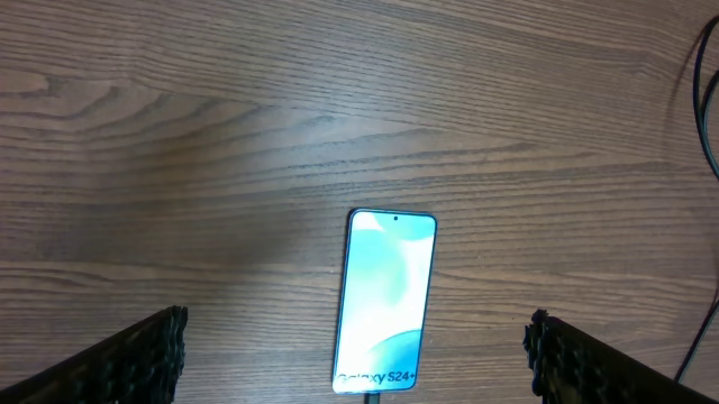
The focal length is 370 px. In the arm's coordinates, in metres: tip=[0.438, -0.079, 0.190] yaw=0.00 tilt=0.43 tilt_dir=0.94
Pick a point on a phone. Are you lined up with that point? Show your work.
Phone: pixel (390, 236)
Spot straight below the gripper: (291, 219)
Offset right in the picture ≈ 0.078 m
Offset up in the picture ≈ -0.015 m
Picture right, in the arm's axes = (cos(yaw), sin(yaw)) = (cos(0.00), sin(0.00)) = (1.000, 0.000)
Picture up, in the arm's axes = (-sin(yaw), cos(yaw)) = (0.000, 1.000)
Move = offset right × picture right + offset up × picture up = 0.078 × (1.000, 0.000) + (-0.015) × (0.000, 1.000) = (0.078, -0.015) m
New position = tip + move = (0.438, -0.079) + (0.078, -0.015) = (0.516, -0.094) m
Length of the move = √(0.078² + (-0.015)²) = 0.079 m
Lined up (within 0.02 m)? 0.079 ≥ 0.02, so no
